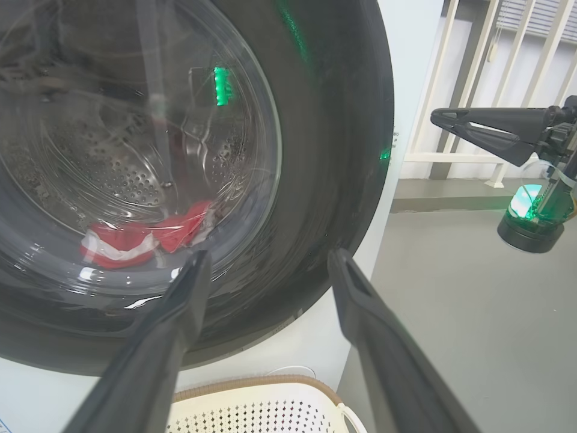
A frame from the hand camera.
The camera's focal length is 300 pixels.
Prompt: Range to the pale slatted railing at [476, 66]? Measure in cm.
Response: 128.8 cm

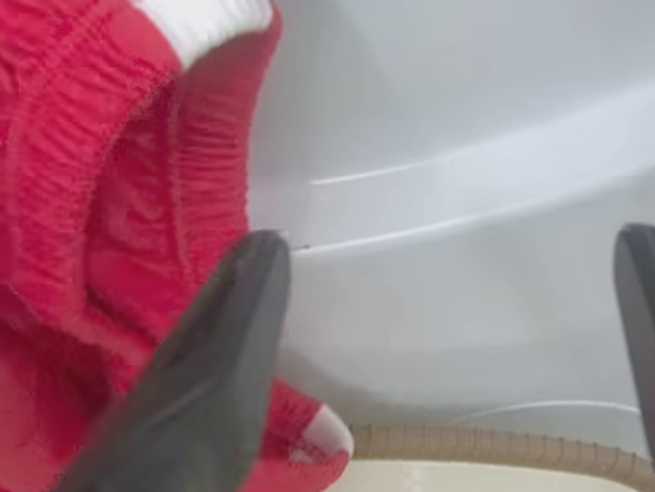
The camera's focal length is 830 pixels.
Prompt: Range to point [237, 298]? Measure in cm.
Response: 9.5 cm

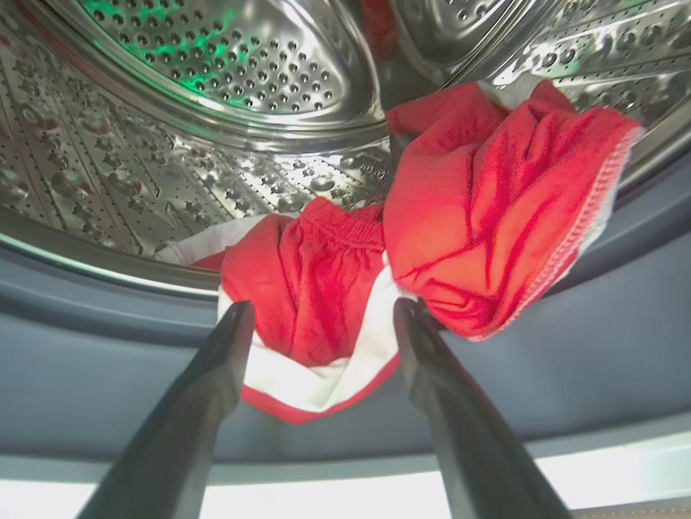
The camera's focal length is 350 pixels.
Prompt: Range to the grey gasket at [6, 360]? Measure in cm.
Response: 11.8 cm

